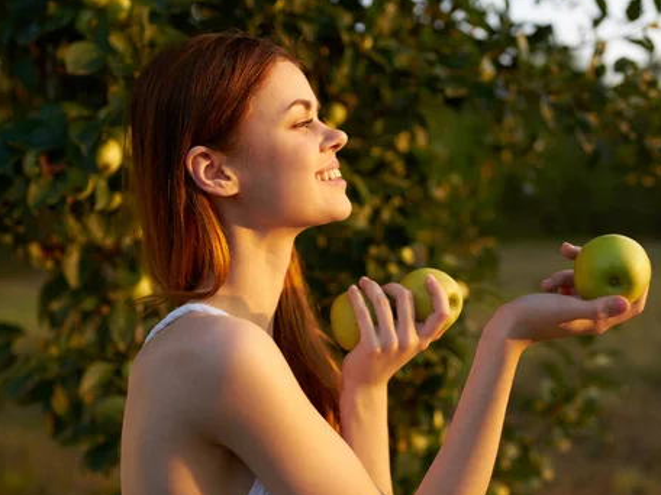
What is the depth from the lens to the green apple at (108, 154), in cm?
155.7
